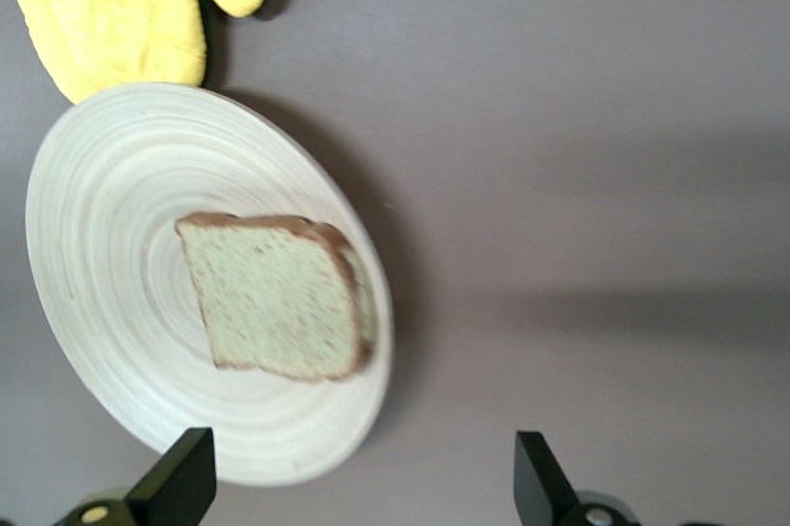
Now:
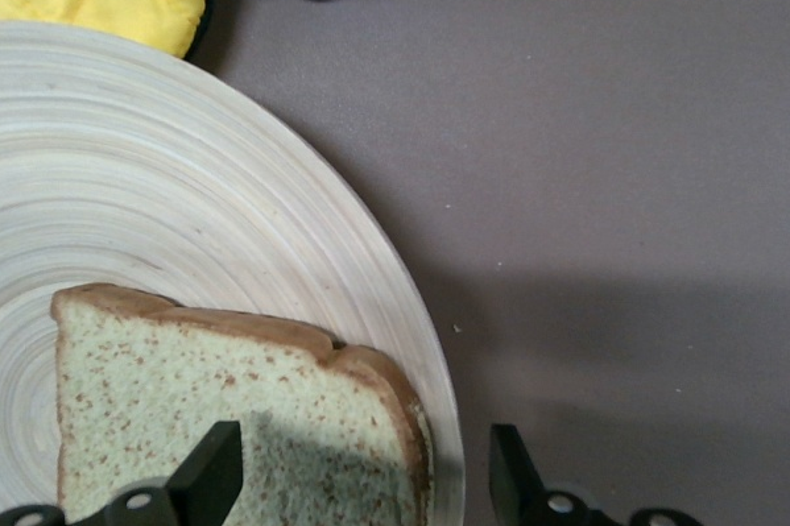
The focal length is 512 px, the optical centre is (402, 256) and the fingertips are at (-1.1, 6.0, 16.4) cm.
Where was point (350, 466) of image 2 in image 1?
[319, 284]
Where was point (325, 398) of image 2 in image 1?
[301, 252]
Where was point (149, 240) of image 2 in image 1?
[213, 184]
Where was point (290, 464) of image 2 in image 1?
[296, 288]
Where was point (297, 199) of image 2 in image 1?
[270, 150]
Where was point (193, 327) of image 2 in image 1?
[237, 227]
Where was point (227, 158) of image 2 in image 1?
[232, 134]
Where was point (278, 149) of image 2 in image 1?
[253, 126]
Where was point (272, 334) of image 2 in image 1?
[272, 224]
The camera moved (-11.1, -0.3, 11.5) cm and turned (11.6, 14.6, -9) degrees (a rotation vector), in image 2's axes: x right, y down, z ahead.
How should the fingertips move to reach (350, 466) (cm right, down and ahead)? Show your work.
Match in image 1: (319, 284)
Lens distortion: small
Without the rotation = (319, 284) rotated by (-11.6, -14.6, 9) degrees = (159, 371)
Parallax in x = 159 − 350 = -191 px
Pixels from centre = 159 − 402 = -243 px
Depth = (focal length × move right − pixels from centre × move ahead) ÷ parallax = (512 × (-11.1) − (-243) × 11.5) ÷ (-191) = (-5683.2 − (-2794.5)) ÷ (-191) = -2888.7 ÷ (-191) = 15.1 cm
Right of the camera = (x − centre x) × depth ÷ focal length = (350 − 402) × 15.1 ÷ 512 = -1.5 cm
Down from the camera = (y − centre y) × depth ÷ focal length = (466 − 256) × 15.1 ÷ 512 = 6.2 cm
Offset = (right, down, depth) − fingertips = (-1.5, 6.2, 15.1) − (-1.1, 6.0, 16.4) = (-0.4, 0.2, -1.3) cm
Between the fingers? yes
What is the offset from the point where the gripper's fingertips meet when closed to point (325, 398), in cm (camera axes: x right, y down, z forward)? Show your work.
Match in image 1: (301, 252)
Lens distortion: small
Without the rotation = (301, 252) rotated by (-11.6, -14.6, 9) degrees = (145, 333)
Parallax in x = 145 − 325 = -180 px
Pixels from centre = 145 − 402 = -257 px
Depth = (focal length × move right − pixels from centre × move ahead) ÷ parallax = (512 × (-11.1) − (-257) × 11.5) ÷ (-180) = (-5683.2 − (-2955.5)) ÷ (-180) = -2727.7 ÷ (-180) = 15.2 cm
Right of the camera = (x − centre x) × depth ÷ focal length = (325 − 402) × 15.2 ÷ 512 = -2.3 cm
Down from the camera = (y − centre y) × depth ÷ focal length = (398 − 256) × 15.2 ÷ 512 = 4.2 cm
Offset = (right, down, depth) − fingertips = (-2.3, 4.2, 15.2) − (-1.1, 6.0, 16.4) = (-1.2, -1.8, -1.2) cm
Between the fingers? no
